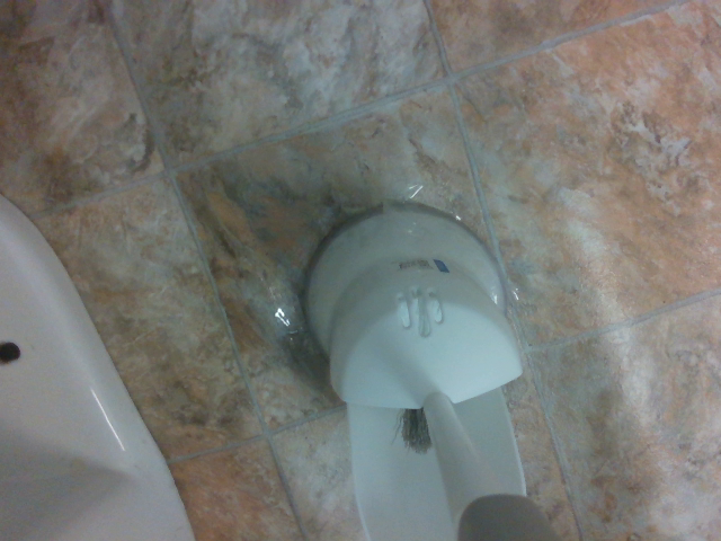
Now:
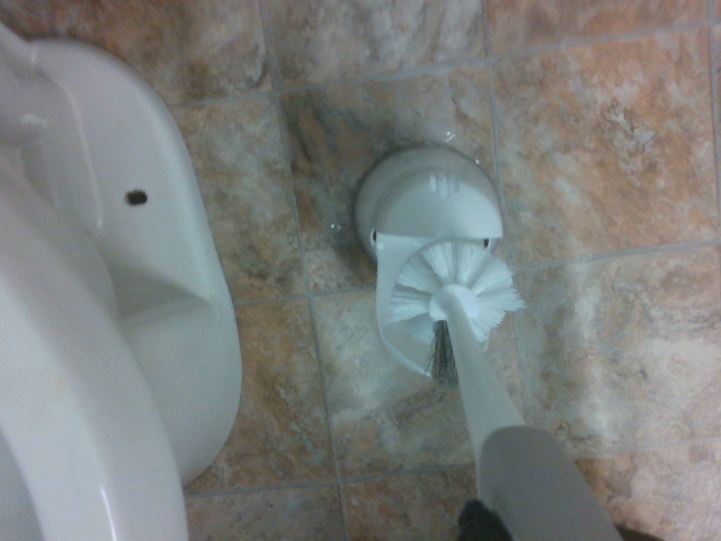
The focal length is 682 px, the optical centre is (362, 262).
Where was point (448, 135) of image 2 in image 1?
[413, 189]
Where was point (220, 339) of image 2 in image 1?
[154, 520]
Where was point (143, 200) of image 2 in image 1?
[15, 355]
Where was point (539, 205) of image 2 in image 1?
[550, 262]
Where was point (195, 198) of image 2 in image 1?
[86, 335]
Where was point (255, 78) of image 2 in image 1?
[137, 158]
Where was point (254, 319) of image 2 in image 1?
[198, 477]
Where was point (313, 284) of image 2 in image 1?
[270, 418]
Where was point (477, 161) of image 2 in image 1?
[457, 217]
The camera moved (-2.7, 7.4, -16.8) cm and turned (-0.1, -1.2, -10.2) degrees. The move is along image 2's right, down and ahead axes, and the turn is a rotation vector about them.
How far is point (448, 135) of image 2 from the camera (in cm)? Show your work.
In image 1: (413, 189)
Lens distortion: small
Without the rotation = (413, 189) rotated by (0.1, 1.2, 10.2) degrees = (440, 199)
Parallax in y = 199 - 135 = 64 px
Pixels from centre = 199 - 262 = -63 px
Depth = (focal length · move down - pixels from centre · move ahead) / parallax = (682 · 7.4 - (-63) · (-16.8)) / 64 = (5046.8 - 1058.4) / 64 = 3988.4 / 64 = 62.3 cm
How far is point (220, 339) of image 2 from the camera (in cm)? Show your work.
In image 1: (154, 520)
Lens distortion: small
Without the rotation = (154, 520) rotated by (0.1, 1.2, 10.2) degrees = (128, 478)
Parallax in y = 478 - 339 = 139 px
Pixels from centre = 478 - 262 = 216 px
Depth = (focal length · move down - pixels from centre · move ahead) / parallax = (682 · 7.4 - 216 · (-16.8)) / 139 = (5046.8 - (-3628.8)) / 139 = 8675.6 / 139 = 62.4 cm
